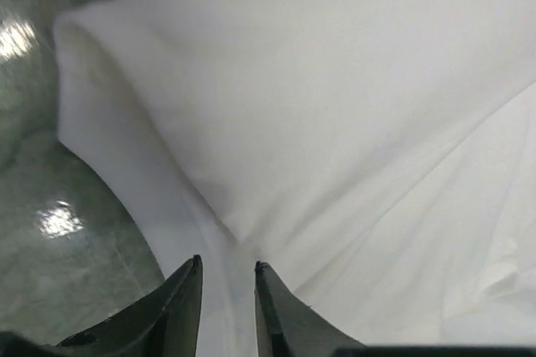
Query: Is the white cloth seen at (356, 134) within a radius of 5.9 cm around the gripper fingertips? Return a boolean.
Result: False
